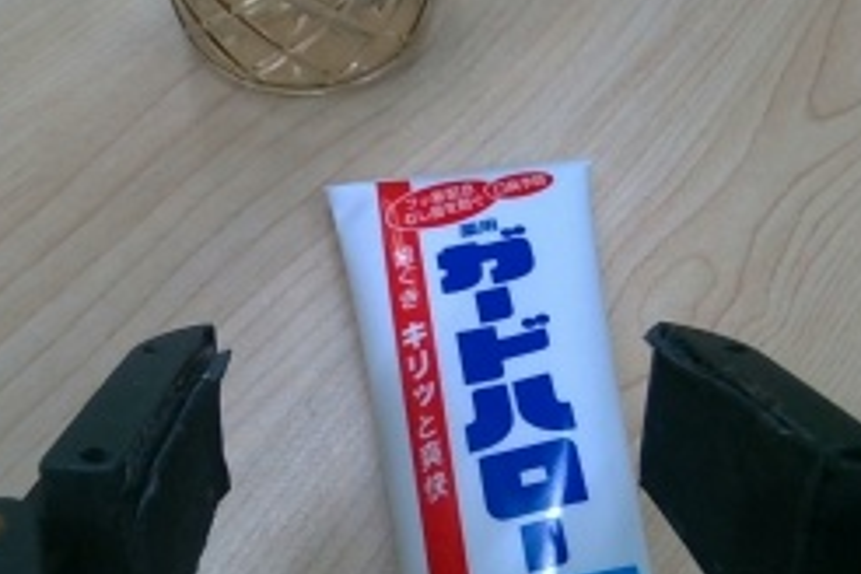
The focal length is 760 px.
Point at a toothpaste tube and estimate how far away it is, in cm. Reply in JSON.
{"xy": [470, 246], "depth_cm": 15.8}
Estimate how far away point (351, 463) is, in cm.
16.2
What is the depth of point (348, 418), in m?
0.166
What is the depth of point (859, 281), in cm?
17.5
